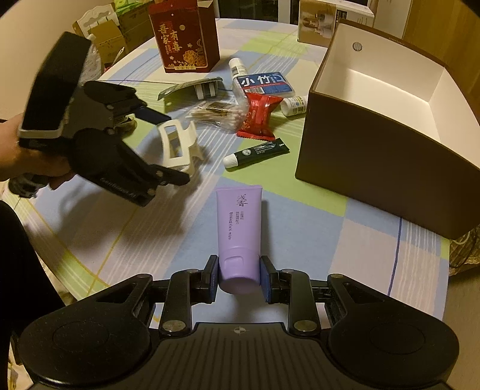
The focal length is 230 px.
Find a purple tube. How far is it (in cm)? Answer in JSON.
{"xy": [239, 205], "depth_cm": 17.1}
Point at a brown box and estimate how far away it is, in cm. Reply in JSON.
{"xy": [184, 25], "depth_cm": 30.1}
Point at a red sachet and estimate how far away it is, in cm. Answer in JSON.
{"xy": [255, 127], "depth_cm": 28.5}
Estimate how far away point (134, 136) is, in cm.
31.9
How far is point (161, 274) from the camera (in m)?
0.216
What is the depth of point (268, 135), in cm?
29.1
